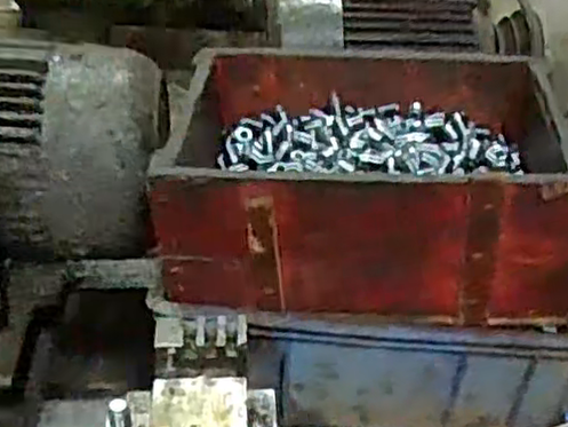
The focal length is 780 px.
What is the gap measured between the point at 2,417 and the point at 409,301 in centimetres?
38.1

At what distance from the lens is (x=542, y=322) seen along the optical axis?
667 millimetres

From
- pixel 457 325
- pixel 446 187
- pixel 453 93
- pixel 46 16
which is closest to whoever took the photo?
pixel 446 187

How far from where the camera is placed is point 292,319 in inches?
26.02

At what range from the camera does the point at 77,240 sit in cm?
69.5

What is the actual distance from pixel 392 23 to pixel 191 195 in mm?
483

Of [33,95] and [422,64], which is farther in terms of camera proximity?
[422,64]

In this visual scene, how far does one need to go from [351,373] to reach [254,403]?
12.5cm

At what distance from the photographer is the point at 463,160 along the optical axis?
741 millimetres

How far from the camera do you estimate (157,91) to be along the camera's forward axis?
0.707 m

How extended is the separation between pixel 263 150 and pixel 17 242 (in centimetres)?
23.8

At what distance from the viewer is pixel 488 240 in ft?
2.003

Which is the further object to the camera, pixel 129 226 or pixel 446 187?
pixel 129 226

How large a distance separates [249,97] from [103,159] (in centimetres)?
20.0

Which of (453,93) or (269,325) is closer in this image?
(269,325)

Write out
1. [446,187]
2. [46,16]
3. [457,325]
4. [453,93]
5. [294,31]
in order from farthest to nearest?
[46,16] > [294,31] > [453,93] > [457,325] > [446,187]

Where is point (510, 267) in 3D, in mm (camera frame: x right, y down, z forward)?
(186, 44, 631)

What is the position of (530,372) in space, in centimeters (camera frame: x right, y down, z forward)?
(22.5, 14.5, 69.1)

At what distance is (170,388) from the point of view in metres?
0.581

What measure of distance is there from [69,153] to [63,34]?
0.759 meters

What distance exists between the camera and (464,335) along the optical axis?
2.174 ft

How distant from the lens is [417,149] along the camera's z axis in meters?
0.724

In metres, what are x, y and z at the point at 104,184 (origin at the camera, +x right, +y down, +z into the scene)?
(-0.149, -0.023, 0.674)
